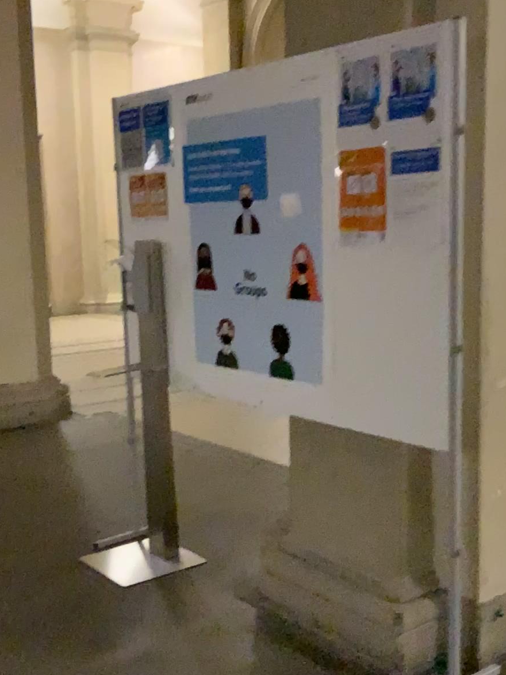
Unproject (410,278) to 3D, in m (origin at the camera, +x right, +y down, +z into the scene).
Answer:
(0.46, -0.17, 2.69)

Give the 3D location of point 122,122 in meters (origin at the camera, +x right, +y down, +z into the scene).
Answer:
(-0.54, -0.88, 3.78)

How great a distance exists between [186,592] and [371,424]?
3.74 feet

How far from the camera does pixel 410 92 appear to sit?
2.62 metres

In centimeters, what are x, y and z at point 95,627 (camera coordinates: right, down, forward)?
(-55, 102, 320)

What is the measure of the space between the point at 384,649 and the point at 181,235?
170cm

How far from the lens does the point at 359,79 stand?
2776mm

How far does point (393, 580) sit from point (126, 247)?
5.77ft

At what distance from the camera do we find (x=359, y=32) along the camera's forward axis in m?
2.86

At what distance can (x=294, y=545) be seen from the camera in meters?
3.26

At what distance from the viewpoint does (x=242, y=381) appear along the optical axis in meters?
3.36

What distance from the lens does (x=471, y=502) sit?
2842 millimetres

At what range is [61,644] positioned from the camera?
3.07 m

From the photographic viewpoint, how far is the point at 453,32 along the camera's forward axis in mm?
2620

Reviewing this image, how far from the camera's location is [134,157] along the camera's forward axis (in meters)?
3.75

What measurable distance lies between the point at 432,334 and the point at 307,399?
59 centimetres

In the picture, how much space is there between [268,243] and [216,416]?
5.98 ft
